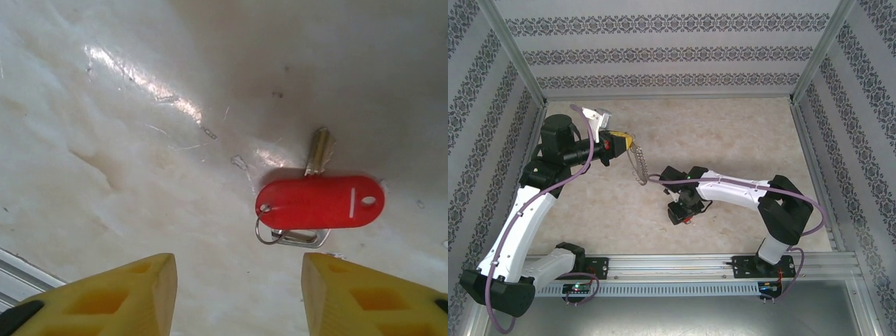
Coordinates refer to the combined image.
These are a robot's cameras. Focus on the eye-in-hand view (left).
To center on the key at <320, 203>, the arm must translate right.
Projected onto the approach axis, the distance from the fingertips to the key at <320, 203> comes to 2.8cm.
